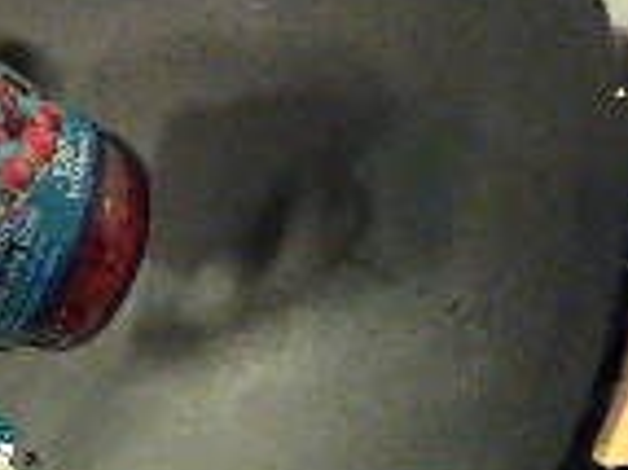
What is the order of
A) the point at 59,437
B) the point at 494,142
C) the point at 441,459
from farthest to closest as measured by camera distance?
1. the point at 494,142
2. the point at 441,459
3. the point at 59,437

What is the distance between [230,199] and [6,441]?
275mm

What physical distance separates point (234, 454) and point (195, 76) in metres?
0.29

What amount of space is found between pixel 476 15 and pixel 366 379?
0.36 m

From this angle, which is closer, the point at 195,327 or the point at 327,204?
the point at 195,327

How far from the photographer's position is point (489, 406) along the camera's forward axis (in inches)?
9.82

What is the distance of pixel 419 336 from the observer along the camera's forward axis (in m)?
0.24

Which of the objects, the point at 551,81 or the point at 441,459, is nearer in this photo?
the point at 441,459

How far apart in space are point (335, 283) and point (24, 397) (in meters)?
0.26

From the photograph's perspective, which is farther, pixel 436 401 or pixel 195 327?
pixel 436 401

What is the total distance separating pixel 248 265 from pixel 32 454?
239mm

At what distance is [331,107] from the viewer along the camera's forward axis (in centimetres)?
24.8

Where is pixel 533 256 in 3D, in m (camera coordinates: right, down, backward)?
(0.193, 0.022, -0.268)

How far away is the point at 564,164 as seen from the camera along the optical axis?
0.937 ft

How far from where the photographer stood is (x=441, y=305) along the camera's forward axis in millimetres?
248

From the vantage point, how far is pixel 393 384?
0.24 meters

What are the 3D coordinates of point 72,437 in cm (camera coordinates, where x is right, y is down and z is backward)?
(-17.5, 15.8, -18.8)

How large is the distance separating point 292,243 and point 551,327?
24.7 cm

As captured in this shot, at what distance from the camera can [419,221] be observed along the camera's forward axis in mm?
251

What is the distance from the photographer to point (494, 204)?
0.26m

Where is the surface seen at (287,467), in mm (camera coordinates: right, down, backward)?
(-15, 172, -217)

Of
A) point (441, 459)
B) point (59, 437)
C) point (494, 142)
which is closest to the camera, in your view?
point (59, 437)

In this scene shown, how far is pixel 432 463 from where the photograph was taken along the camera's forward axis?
9.32 inches
